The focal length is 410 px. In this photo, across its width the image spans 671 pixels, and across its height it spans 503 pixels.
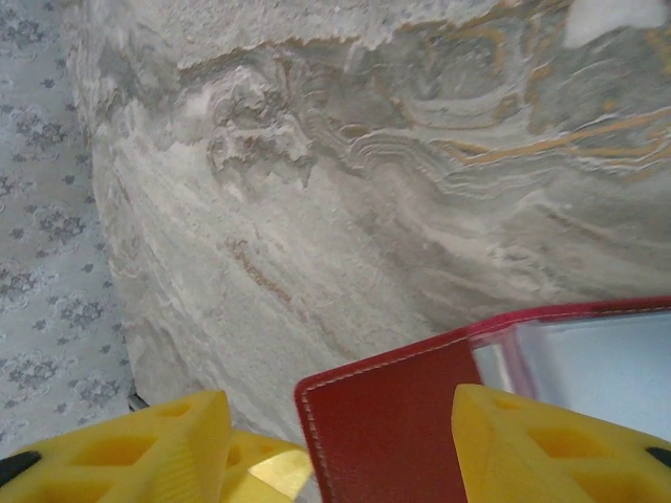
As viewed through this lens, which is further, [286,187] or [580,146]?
[286,187]

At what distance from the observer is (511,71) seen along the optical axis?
123mm

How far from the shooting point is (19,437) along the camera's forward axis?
501 mm

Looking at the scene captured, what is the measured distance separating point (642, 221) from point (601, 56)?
45mm

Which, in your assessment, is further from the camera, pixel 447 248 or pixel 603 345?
pixel 447 248

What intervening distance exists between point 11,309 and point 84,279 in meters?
0.083

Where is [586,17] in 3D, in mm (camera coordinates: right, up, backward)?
(66, 62, -107)

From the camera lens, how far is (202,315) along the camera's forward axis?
0.328 metres

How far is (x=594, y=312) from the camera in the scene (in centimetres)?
12.0

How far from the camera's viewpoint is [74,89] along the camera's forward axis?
1.483ft

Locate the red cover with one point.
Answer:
(399,418)

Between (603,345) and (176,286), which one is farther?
(176,286)

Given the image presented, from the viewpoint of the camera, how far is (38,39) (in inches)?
18.78

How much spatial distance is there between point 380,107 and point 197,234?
19.1 cm

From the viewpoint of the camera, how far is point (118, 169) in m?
0.401

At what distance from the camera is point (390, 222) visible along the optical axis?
16.9 centimetres

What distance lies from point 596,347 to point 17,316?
59.5 centimetres

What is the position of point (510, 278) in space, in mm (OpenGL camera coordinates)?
(58, -9, -138)
